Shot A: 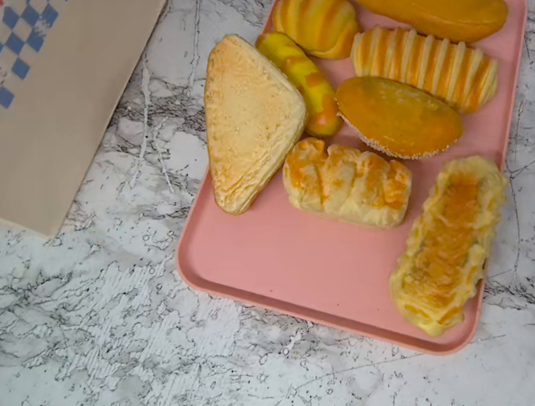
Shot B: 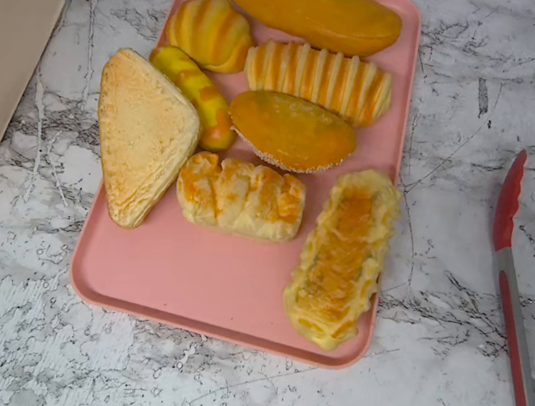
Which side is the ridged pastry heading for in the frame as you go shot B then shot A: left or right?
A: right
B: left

A

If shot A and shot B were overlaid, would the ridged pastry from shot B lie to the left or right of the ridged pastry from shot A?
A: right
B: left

B

